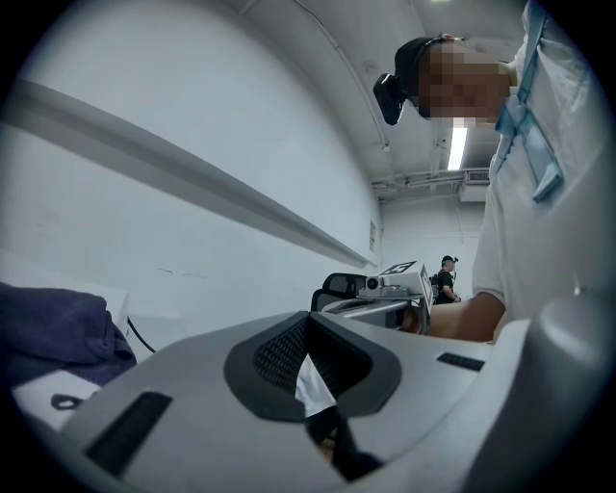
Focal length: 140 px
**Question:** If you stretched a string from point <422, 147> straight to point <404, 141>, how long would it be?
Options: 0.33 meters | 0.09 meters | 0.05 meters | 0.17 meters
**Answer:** 0.33 meters

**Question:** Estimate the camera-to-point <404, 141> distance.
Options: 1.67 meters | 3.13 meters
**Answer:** 1.67 meters

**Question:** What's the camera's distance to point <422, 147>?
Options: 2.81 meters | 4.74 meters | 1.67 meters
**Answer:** 1.67 meters

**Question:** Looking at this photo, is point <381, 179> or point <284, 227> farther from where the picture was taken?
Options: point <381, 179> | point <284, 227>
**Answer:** point <381, 179>

